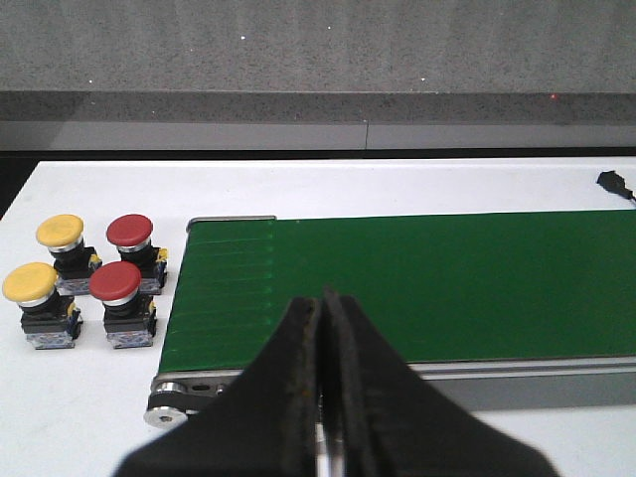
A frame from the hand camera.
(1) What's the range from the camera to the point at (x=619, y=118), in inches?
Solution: The depth is 23.5 inches.
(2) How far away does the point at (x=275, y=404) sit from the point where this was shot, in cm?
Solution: 6.7 centimetres or so.
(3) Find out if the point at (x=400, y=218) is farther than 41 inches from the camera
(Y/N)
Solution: N.
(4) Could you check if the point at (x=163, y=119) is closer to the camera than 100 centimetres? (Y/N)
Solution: Y.
